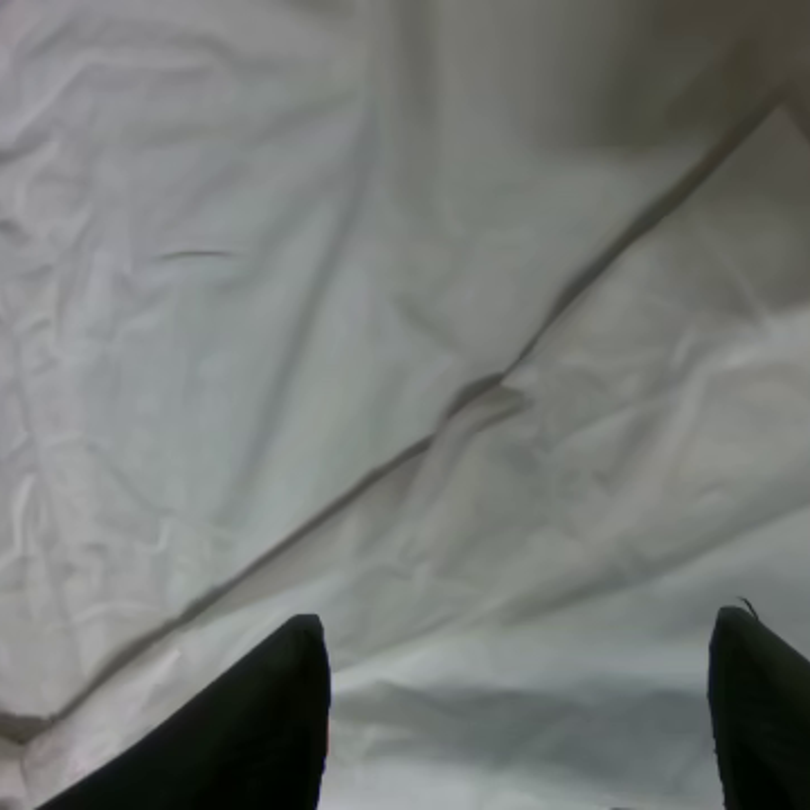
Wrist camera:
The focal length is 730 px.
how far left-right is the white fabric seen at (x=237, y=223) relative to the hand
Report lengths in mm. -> Roughly 87 mm to the left.
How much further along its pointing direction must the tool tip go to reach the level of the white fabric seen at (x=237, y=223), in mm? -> 156 mm along the approach axis.
